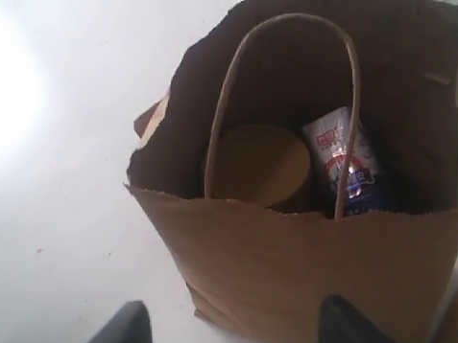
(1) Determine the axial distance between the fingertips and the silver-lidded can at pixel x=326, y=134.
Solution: Around 0.294 metres to go.
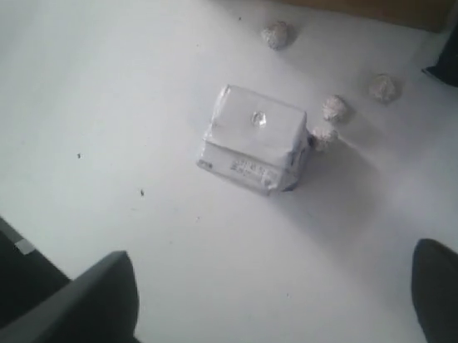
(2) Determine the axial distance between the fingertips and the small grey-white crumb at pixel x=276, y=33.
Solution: Around 0.226 metres to go.
